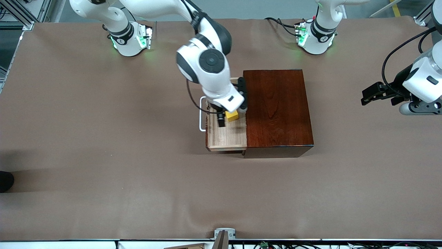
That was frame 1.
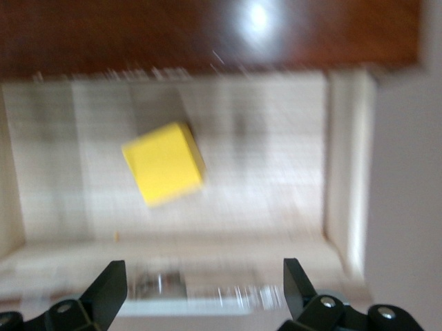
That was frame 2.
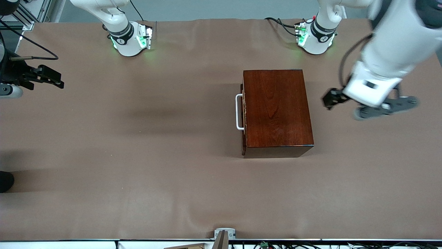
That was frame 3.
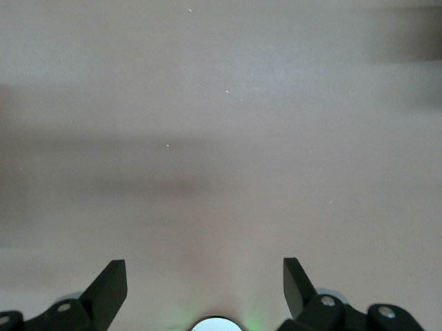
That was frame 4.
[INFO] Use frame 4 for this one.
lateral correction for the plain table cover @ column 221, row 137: Right
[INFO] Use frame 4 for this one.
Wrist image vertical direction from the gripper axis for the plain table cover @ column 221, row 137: Up
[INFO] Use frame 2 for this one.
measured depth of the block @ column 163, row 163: 23.2 centimeters
